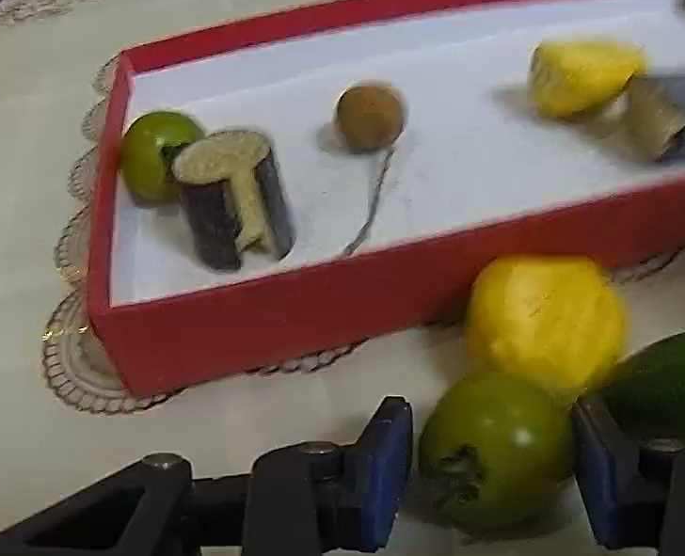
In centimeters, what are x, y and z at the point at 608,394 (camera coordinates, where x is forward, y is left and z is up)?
(15.1, -6.0, -2.7)

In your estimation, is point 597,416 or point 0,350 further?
point 0,350

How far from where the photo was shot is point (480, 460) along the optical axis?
12.8 cm

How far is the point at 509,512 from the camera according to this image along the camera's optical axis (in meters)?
0.131

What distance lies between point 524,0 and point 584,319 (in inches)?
9.03

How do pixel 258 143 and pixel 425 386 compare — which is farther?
pixel 258 143

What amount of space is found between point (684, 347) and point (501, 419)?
0.045 meters

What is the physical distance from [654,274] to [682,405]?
8.3cm

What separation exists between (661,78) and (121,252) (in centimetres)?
19.9

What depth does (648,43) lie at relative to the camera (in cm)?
32.3

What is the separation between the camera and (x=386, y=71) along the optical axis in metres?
0.325

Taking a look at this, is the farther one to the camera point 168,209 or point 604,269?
point 168,209

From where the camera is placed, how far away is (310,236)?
237 millimetres

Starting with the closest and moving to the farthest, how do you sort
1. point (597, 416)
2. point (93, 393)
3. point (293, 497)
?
point (293, 497) → point (597, 416) → point (93, 393)

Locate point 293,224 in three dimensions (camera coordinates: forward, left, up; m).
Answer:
(0.243, 0.017, 0.018)

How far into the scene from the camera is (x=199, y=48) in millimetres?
317

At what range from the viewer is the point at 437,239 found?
0.178 metres

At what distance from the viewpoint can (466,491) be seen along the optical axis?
0.428 feet

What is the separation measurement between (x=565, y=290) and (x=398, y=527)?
0.072m

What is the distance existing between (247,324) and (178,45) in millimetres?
185

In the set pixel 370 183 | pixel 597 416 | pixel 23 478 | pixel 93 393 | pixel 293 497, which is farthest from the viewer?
pixel 370 183

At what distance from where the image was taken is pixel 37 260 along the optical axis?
25.2 cm

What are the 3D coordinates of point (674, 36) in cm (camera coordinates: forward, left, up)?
(32.9, -17.3, 13.0)
